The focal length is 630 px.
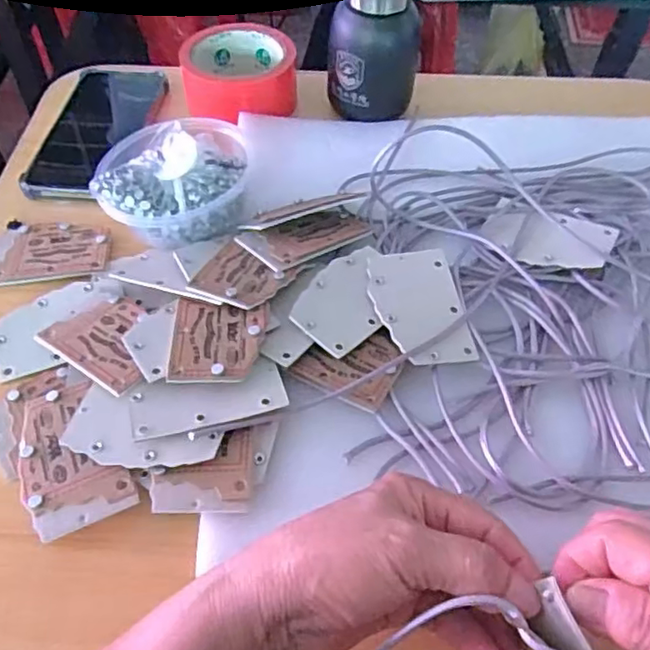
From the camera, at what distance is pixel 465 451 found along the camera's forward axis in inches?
13.69

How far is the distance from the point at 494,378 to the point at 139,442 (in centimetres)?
20.3

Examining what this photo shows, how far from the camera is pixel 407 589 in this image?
0.800 ft

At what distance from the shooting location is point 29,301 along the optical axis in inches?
16.47

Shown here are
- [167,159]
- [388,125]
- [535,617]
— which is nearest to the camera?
[535,617]

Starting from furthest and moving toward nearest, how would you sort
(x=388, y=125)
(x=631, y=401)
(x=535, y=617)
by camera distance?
(x=388, y=125) > (x=631, y=401) > (x=535, y=617)

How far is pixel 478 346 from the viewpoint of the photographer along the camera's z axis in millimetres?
384

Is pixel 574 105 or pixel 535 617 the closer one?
pixel 535 617

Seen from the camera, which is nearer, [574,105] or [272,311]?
[272,311]

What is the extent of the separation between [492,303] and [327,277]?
107mm

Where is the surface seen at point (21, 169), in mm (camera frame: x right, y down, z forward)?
(-237, -121, 495)

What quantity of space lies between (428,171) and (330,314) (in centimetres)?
17.0

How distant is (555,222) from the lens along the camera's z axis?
17.24 inches

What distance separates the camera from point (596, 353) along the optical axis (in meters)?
0.39

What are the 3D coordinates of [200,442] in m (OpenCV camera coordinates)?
(-0.066, 0.063, 0.337)

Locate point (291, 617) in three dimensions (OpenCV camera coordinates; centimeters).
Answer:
(-1.3, 11.4, 24.6)

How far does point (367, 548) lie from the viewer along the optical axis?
243 millimetres

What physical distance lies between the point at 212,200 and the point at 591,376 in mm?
265

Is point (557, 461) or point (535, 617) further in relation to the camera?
point (557, 461)

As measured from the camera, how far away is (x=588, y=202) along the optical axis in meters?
0.46

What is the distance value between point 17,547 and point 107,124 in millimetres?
584

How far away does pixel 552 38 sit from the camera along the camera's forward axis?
0.85 metres

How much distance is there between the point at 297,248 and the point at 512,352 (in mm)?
150
